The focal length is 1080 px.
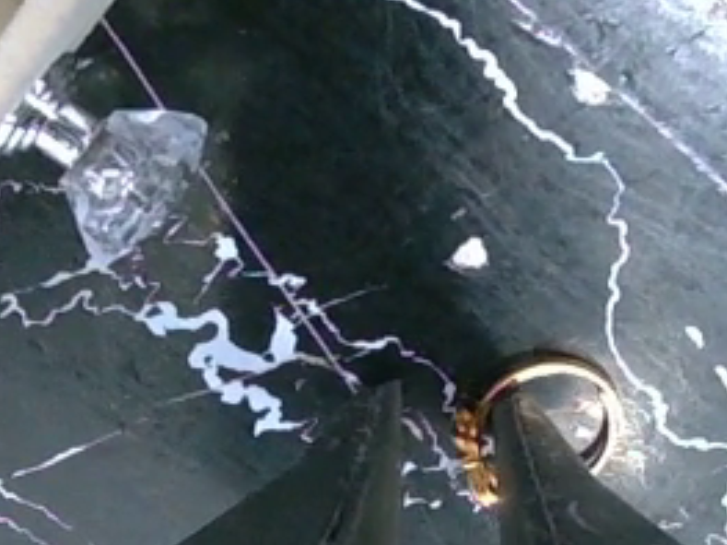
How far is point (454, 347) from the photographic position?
5.84 inches

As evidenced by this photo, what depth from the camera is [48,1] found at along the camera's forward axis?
10.0 cm

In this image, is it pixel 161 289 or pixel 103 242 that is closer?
pixel 103 242

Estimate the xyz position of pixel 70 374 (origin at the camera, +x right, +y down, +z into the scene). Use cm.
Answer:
(-4.0, 1.4, 15.1)

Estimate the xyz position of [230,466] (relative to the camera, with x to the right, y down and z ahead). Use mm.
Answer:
(-19, 28, 156)

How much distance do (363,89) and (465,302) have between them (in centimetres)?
3.2

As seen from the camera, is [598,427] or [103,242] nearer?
[103,242]

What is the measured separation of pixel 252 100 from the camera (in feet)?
0.446

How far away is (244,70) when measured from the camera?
0.134m

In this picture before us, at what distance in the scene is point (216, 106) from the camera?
0.136 meters

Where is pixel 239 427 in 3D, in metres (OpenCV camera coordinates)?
(-0.017, 0.022, 0.154)

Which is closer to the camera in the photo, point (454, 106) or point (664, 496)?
point (454, 106)

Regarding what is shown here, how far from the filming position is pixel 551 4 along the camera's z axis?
0.426 feet

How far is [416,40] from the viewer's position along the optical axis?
132 mm

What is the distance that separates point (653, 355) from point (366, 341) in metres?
0.040

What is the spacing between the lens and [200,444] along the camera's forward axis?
0.155 metres

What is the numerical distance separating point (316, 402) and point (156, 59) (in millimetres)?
51

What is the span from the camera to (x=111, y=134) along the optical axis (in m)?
0.117

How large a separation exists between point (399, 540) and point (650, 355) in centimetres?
4.7

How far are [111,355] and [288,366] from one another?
0.024 m

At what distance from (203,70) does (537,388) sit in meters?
0.062
